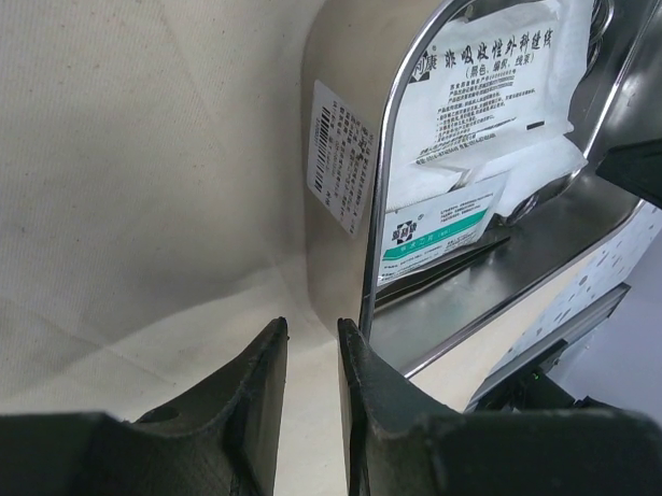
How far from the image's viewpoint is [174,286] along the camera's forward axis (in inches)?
5.30

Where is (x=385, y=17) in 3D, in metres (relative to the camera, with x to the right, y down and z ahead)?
(0.012, -0.050, 0.091)

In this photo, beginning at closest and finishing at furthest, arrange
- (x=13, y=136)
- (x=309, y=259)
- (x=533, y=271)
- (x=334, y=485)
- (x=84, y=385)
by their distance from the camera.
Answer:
(x=13, y=136) → (x=84, y=385) → (x=309, y=259) → (x=533, y=271) → (x=334, y=485)

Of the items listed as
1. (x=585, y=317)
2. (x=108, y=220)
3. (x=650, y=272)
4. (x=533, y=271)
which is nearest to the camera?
(x=108, y=220)

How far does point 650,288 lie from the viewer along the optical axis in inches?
26.46

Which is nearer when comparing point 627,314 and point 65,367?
point 65,367

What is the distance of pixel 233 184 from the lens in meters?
0.126

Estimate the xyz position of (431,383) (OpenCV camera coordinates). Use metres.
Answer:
(0.086, 0.116, 0.355)

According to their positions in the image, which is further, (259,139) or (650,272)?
(650,272)

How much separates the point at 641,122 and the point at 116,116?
10.90 inches

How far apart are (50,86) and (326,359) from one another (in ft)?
0.562

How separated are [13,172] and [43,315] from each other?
4.2cm

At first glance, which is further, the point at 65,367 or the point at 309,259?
the point at 309,259

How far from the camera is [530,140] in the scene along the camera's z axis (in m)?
0.189

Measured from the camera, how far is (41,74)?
8.5cm

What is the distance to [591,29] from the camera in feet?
0.619

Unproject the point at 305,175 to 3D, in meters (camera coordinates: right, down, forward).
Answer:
(-0.009, -0.024, 0.141)

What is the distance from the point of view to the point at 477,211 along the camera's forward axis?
203mm

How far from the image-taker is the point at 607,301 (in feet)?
2.141

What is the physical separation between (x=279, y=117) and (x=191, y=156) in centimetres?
2.8

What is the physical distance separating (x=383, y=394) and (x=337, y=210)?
0.190 feet

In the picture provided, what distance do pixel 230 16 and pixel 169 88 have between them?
23 millimetres

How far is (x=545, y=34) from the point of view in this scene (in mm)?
156
